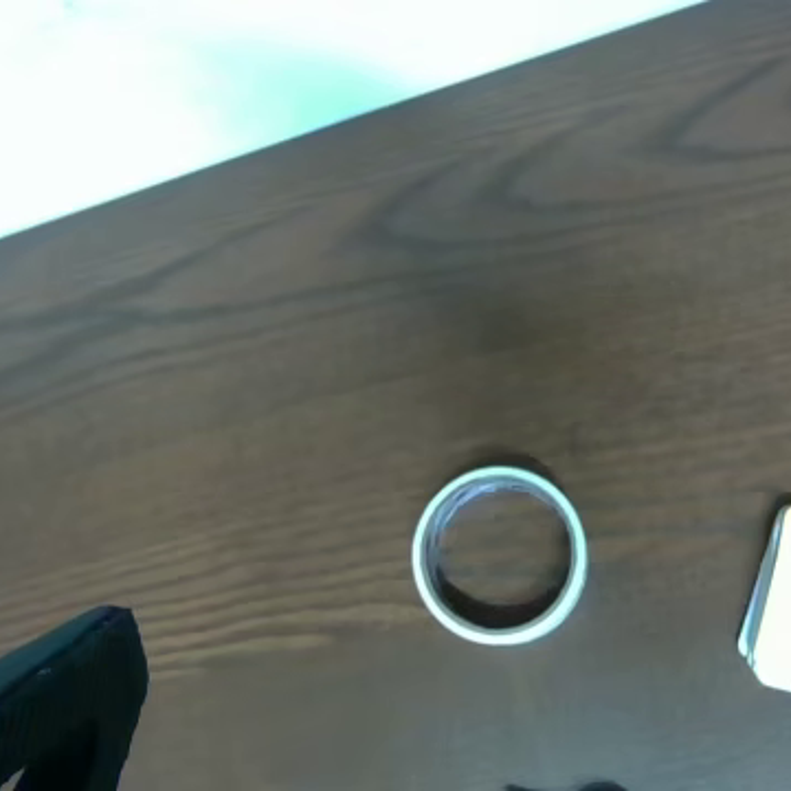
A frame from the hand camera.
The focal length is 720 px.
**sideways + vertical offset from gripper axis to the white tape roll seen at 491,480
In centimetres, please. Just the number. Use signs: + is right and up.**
(1.4, -13.9)

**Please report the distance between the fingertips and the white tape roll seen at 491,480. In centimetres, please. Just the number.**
29.3

